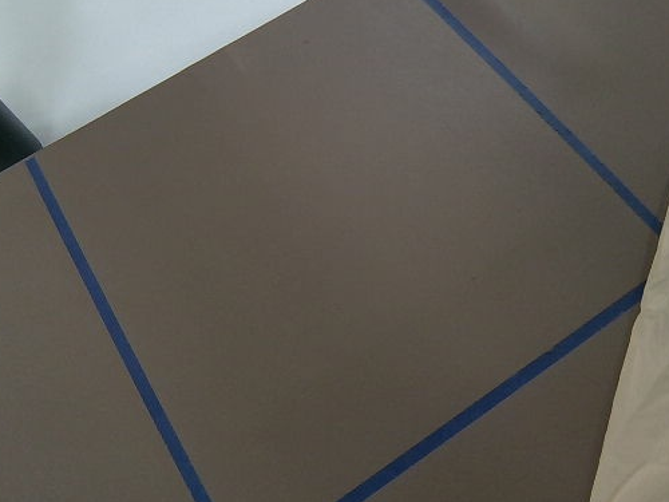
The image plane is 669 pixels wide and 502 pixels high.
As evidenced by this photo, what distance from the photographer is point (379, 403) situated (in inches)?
18.16

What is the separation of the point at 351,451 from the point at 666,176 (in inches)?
13.25

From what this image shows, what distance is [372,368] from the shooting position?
1.546ft

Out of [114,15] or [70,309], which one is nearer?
[70,309]

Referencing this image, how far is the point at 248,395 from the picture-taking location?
47.1 centimetres

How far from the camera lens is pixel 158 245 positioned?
524 millimetres

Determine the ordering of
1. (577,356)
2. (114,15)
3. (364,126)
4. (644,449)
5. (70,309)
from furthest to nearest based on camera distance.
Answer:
(114,15)
(364,126)
(70,309)
(577,356)
(644,449)

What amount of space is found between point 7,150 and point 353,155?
0.354 meters

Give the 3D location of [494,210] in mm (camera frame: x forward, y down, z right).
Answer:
(512, -33, 131)

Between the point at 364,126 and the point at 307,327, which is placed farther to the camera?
the point at 364,126

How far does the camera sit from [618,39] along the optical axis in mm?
566

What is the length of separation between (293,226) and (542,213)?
204 millimetres

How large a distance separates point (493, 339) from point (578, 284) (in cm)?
8.1

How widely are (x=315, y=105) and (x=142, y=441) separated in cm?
31.8

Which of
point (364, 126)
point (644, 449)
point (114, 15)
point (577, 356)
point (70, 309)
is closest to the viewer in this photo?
point (644, 449)

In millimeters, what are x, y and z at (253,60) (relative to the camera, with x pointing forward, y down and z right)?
(589, -182, -77)

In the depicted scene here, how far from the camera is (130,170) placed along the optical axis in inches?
21.80

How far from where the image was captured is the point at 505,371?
0.463 metres

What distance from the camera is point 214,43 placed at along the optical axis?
728 millimetres

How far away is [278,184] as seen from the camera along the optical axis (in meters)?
0.537

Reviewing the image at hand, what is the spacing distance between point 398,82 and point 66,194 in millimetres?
315

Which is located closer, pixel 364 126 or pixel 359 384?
pixel 359 384

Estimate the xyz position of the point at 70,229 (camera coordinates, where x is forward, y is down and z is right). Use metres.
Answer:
(0.536, -0.019, -0.229)
